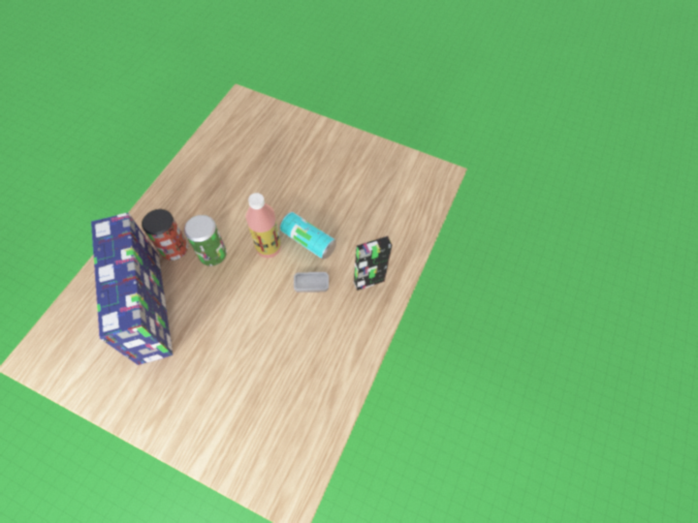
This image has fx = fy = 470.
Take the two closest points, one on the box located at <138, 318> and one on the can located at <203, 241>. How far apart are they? 3.4 in
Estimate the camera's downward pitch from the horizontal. 62°
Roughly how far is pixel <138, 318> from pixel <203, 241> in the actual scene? 8.5 in
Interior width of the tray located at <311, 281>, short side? 1.4 in
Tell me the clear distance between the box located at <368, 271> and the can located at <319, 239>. 3.3 in
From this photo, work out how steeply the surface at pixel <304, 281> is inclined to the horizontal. 1°
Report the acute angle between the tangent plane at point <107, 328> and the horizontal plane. 0°
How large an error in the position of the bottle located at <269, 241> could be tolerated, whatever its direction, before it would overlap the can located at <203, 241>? 2.6 in
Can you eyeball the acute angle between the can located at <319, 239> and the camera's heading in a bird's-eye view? 56°
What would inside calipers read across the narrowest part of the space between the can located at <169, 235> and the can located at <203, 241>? 1.1 in
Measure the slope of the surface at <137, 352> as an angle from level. 90°
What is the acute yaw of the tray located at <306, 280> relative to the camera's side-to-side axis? 2°
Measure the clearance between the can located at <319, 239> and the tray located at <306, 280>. 1.2 in
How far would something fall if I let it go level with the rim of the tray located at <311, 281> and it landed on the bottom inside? 0.3 in
